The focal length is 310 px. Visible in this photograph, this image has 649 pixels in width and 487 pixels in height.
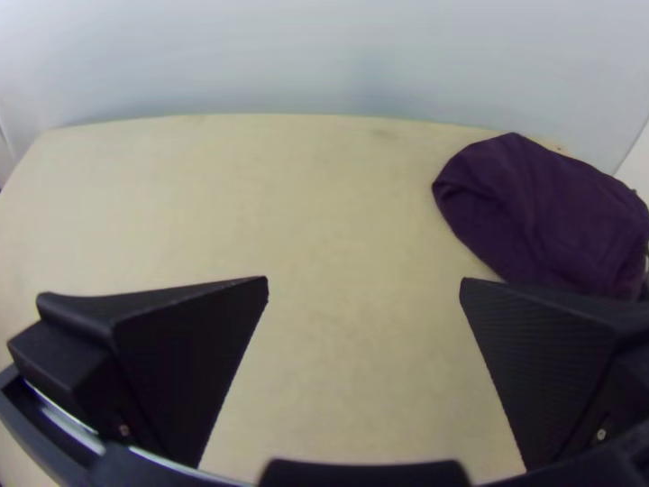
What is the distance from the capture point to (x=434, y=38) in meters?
0.345

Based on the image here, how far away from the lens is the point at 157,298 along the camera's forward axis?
65 millimetres

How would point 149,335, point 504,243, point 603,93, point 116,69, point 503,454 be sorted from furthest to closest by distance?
point 116,69 → point 603,93 → point 504,243 → point 503,454 → point 149,335

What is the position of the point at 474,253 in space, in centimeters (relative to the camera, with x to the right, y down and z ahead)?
(15.3, 1.4, 29.2)

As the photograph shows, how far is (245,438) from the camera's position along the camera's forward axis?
0.220 meters

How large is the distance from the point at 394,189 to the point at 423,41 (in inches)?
9.00

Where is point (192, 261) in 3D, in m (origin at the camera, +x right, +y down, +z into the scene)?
(-0.143, 0.023, 0.314)

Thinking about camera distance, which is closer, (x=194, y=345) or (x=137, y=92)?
(x=194, y=345)

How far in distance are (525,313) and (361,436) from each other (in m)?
0.209

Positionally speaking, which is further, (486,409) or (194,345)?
(486,409)

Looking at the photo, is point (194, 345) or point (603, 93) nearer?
point (194, 345)

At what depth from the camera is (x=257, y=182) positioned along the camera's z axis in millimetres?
367

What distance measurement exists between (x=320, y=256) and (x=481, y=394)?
0.662 feet

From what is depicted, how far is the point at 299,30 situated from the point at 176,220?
30.9 cm

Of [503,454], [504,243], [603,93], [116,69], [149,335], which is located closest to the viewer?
[149,335]

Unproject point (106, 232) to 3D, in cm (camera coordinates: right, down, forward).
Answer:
(-29.6, -0.5, 34.3)

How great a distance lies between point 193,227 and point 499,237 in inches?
13.28

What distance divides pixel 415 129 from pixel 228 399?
40.4 centimetres

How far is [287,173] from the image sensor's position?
37.2 cm

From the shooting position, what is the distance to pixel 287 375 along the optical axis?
249 millimetres

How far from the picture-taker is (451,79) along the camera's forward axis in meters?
0.398

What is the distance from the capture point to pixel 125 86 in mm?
453

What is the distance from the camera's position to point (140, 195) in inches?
14.68
